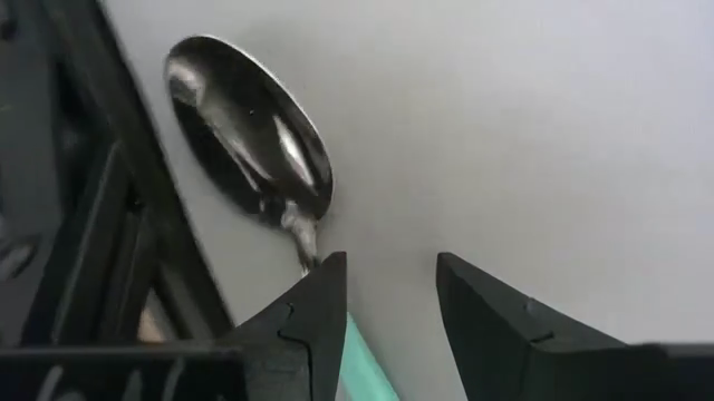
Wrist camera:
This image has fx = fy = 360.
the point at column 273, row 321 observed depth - 2.5 inches
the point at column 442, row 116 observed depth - 3.7 inches
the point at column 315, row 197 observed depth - 3.9 inches
